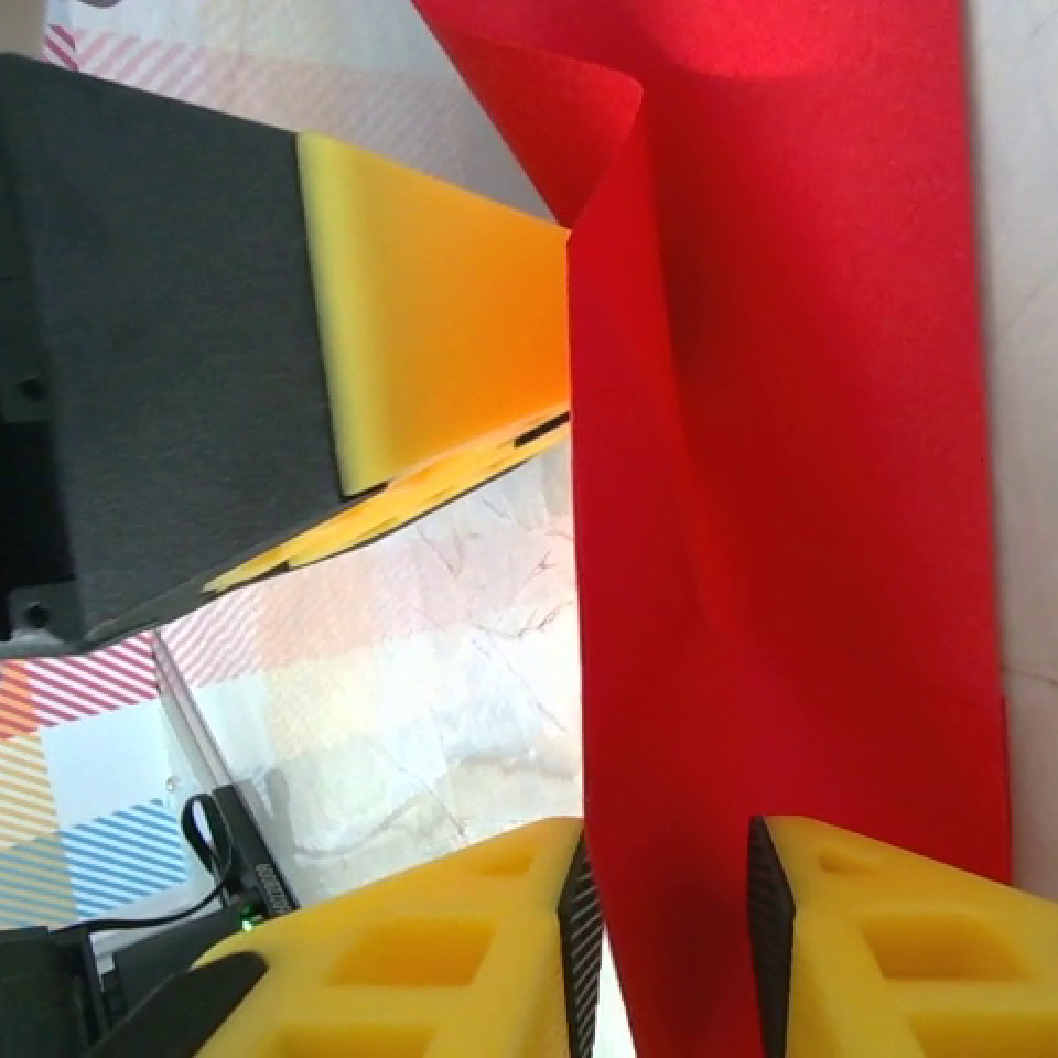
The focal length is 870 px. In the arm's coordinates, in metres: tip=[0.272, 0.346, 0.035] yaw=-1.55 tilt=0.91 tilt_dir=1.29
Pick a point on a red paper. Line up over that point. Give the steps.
Red paper: at (750, 164)
Where the gripper would land: (673, 858)
Gap right in the picture ≈ -0.008 m (measured parallel to the ground, though from here the point appears right of the landing spot)
Gap up in the picture ≈ 0.073 m
Picture right, in the arm's axes = (cos(yaw), sin(yaw)) = (cos(-1.55), sin(-1.55)) = (0.021, -1.000)
Picture up, in the arm's axes = (-sin(yaw), cos(yaw)) = (1.000, 0.021)
Move = gap right × picture right + gap up × picture up = -0.008 × (0.021, -1.000) + 0.073 × (1.000, 0.021) = (0.073, 0.010) m
New position = tip + move = (0.272, 0.346) + (0.073, 0.010) = (0.345, 0.356) m
Distance to move = √(0.073² + 0.010²) = 0.074 m
Lined up before the move (within 0.02 m)? 0.074 ≥ 0.02, so no
